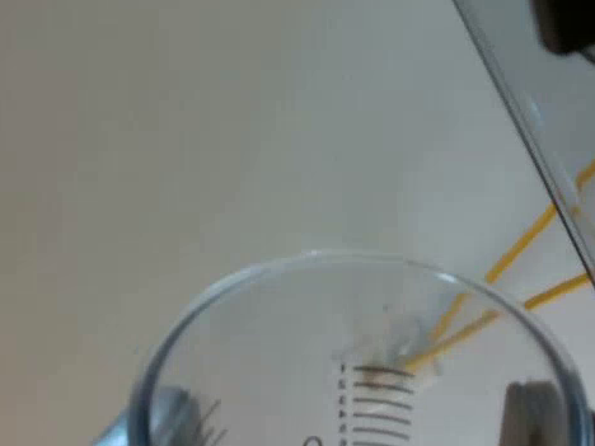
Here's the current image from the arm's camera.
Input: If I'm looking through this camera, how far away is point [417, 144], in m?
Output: Estimated at 0.854 metres.
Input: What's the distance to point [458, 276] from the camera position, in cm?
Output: Estimated at 80.3 centimetres.
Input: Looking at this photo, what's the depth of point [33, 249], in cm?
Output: 74.4 centimetres or so.
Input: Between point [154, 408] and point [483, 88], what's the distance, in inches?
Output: It's about 31.6 inches.
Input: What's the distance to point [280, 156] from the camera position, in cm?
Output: Point [280, 156] sits about 82.3 centimetres away.
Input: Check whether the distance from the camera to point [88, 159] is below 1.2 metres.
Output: Yes.
